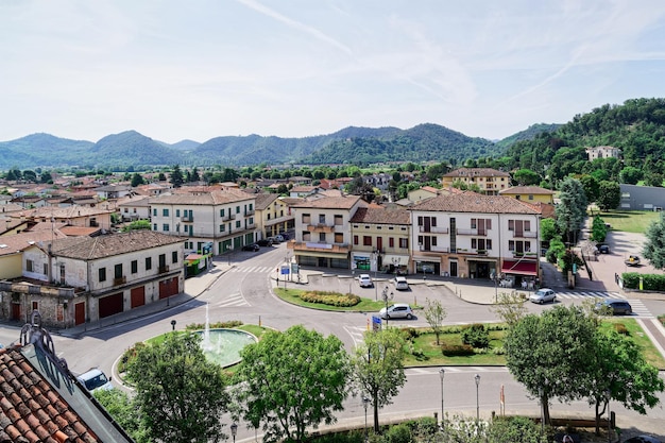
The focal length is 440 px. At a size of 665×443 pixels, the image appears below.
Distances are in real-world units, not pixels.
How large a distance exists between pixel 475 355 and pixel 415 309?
11.4 m

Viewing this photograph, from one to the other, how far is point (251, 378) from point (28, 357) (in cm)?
1197

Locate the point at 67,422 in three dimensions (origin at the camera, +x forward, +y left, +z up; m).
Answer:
(7.09, 4.29, -3.25)

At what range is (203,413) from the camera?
53.8ft

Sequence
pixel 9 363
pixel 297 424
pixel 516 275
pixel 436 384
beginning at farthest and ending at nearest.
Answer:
pixel 516 275
pixel 436 384
pixel 297 424
pixel 9 363

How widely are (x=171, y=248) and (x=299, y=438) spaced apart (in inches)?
1365

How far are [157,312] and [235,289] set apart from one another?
10.6 metres

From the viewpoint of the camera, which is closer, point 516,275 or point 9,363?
point 9,363

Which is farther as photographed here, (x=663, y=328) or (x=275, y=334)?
(x=663, y=328)

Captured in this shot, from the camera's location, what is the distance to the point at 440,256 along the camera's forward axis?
185 feet

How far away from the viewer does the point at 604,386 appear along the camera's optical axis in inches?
807

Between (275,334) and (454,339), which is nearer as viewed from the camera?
(275,334)

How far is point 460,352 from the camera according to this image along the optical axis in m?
32.3

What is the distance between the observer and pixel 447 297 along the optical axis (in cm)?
4794

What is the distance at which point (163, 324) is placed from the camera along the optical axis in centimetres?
4003

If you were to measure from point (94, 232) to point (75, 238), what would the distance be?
1336 centimetres

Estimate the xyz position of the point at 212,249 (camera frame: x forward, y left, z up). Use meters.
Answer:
(70.69, 19.28, -4.46)

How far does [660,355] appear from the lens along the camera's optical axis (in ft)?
105

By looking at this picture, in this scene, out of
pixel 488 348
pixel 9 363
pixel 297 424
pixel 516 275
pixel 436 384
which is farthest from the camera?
pixel 516 275

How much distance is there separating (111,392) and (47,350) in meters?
12.4

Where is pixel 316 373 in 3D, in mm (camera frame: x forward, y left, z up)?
(18375, 690, -6370)

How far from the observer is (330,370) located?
18.8 meters

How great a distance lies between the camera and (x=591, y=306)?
2686 centimetres
